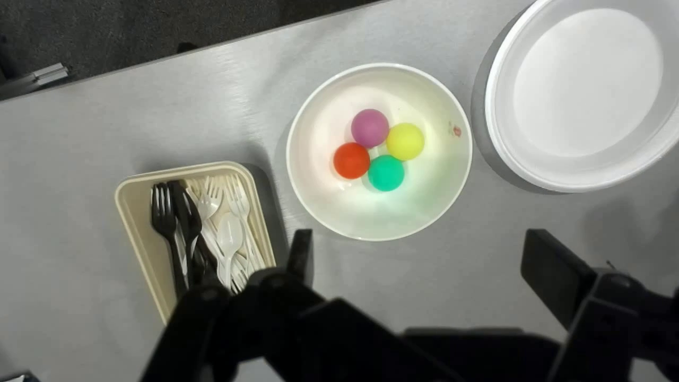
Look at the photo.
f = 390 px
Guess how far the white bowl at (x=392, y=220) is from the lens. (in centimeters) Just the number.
43.1
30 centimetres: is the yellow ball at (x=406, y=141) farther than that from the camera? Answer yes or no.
yes
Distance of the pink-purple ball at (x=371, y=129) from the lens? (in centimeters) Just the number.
40.3
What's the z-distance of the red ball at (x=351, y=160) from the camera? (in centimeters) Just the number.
42.3
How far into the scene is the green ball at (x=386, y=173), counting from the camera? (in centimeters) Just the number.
42.3
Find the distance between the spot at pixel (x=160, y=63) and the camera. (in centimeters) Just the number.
41.7
